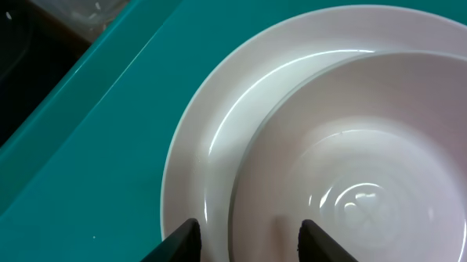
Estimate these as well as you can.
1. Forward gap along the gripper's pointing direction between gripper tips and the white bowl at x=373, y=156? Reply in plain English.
The forward offset of the white bowl at x=373, y=156 from the gripper's fingertips along the gripper's pointing direction is 4.2 cm.
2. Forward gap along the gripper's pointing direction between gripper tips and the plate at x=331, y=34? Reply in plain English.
The forward offset of the plate at x=331, y=34 from the gripper's fingertips along the gripper's pointing direction is 7.1 cm.
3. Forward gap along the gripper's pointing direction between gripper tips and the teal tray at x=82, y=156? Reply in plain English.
The forward offset of the teal tray at x=82, y=156 from the gripper's fingertips along the gripper's pointing direction is 5.5 cm.
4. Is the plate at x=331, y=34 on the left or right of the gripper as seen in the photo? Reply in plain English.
The plate at x=331, y=34 lies to the gripper's right.
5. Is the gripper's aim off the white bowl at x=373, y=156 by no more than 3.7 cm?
No
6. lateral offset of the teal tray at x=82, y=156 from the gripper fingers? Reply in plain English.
The sideways correction needed to align the end effector with the teal tray at x=82, y=156 is 9.5 cm to the left.
